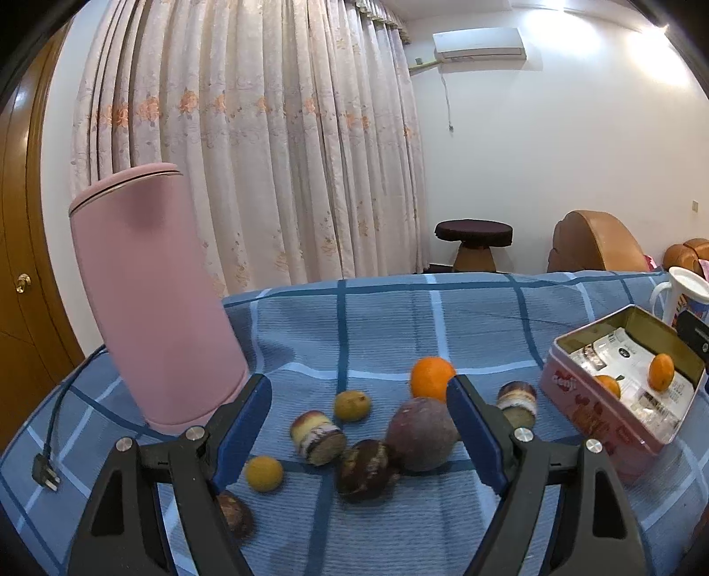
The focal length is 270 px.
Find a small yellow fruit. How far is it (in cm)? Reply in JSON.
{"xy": [264, 473], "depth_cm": 14.7}
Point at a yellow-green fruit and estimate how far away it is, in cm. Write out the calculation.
Position in the image: (351, 406)
Edge pixels: (333, 408), (371, 405)
Span in pixels = sqrt((371 - 333)**2 + (408 - 405)**2) = 38 px
Actual span ~ 3.0 cm
Distance from the camera = focal length * actual span / span in pixels = 270 * 3.0 / 38 = 21.3 cm
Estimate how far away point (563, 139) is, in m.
1.459
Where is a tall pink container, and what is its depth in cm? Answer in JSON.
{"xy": [155, 288], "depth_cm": 16.3}
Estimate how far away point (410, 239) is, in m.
2.228
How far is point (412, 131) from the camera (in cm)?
197.8
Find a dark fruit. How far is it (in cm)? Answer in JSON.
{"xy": [366, 463], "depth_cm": 13.8}
